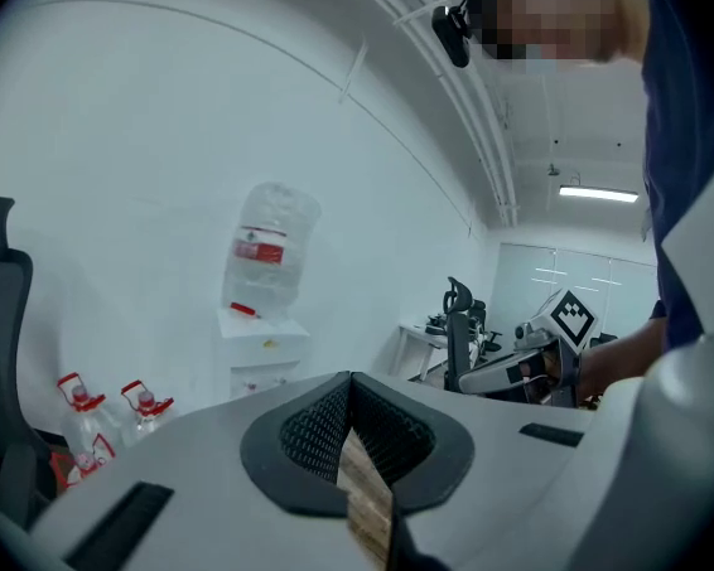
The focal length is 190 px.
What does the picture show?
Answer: A fisheye view past a gripper holding a wooden-looking piece, in a white-walled office with a water dispenser, large water bottles, chairs and a person in a dark blue top.
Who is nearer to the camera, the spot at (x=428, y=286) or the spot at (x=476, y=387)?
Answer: the spot at (x=476, y=387)
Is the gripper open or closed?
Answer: It is closed around a wooden-looking piece.
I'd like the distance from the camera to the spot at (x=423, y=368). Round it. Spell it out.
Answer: two hundred fourteen centimetres
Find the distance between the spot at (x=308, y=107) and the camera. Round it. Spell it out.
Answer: seventy-four centimetres
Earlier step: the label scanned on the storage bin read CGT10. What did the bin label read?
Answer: CGT10
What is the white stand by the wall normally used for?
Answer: It is normally used for dispensing drinking water.
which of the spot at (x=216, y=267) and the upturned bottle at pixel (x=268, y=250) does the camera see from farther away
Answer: the spot at (x=216, y=267)
